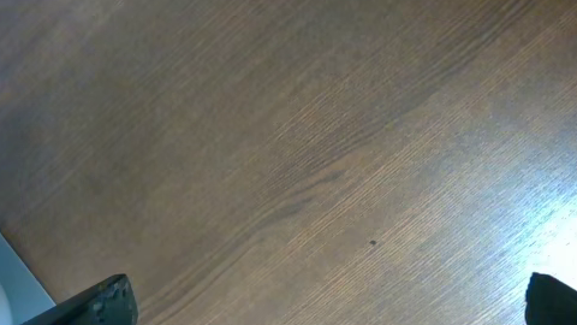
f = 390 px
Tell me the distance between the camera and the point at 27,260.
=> 42.1 cm
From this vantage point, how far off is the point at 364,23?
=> 36.7 cm
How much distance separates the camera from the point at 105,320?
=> 9.0 cm
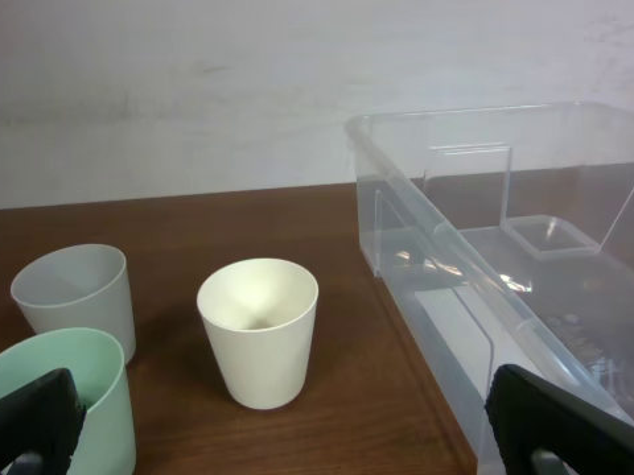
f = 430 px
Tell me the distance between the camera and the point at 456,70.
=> 59.0 cm
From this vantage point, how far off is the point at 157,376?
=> 31.9 cm
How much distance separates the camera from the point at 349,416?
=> 29.2 cm
